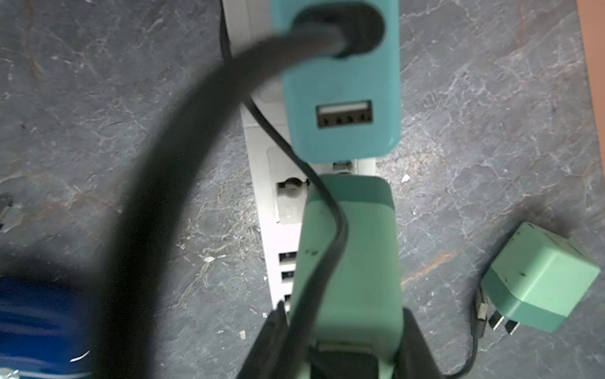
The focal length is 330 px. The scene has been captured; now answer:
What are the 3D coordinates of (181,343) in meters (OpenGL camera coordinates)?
(-0.069, -0.082, -0.211)

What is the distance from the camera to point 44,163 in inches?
6.20

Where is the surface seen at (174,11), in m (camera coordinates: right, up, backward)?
(-0.050, 0.065, -0.128)

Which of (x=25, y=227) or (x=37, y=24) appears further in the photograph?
(x=25, y=227)

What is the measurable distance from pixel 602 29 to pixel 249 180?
6.62 inches

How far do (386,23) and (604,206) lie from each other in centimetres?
19.0

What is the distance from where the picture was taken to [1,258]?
18.0cm

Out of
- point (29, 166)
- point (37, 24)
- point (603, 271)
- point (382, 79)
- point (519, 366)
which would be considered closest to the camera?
point (382, 79)

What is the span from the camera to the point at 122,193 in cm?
16.5

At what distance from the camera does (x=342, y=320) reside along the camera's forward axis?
0.267 ft

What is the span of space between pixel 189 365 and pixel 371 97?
0.202 m

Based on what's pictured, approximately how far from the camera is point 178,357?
0.217 meters

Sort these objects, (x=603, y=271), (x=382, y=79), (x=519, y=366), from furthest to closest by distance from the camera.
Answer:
(x=519, y=366)
(x=603, y=271)
(x=382, y=79)

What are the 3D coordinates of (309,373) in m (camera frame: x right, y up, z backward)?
(0.002, -0.037, -0.077)

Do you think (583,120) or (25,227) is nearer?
(583,120)

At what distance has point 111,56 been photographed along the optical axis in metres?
0.136

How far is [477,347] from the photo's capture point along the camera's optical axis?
215mm

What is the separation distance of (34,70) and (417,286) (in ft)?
0.687

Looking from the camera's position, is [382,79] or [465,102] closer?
[382,79]

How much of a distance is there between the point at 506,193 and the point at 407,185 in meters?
0.057

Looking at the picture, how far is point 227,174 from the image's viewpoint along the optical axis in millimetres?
160

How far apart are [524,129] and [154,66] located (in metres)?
0.173

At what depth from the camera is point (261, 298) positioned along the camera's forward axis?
19.7 centimetres
